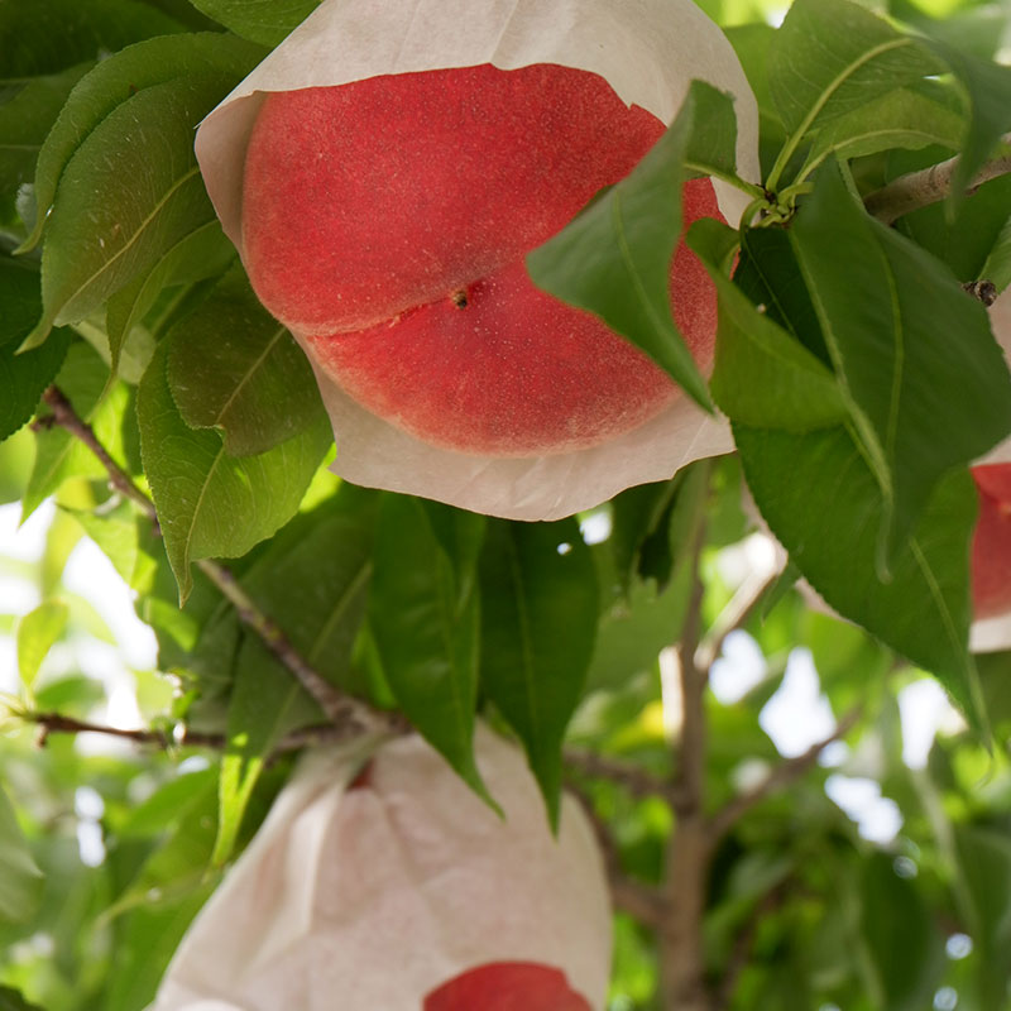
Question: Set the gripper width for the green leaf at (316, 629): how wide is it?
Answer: 3.2 cm

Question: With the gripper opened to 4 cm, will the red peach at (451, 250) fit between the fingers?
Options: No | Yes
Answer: No

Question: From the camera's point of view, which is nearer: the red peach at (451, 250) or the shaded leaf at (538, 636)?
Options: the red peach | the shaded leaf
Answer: the red peach

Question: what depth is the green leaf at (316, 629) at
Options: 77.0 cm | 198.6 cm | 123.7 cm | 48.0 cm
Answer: 48.0 cm

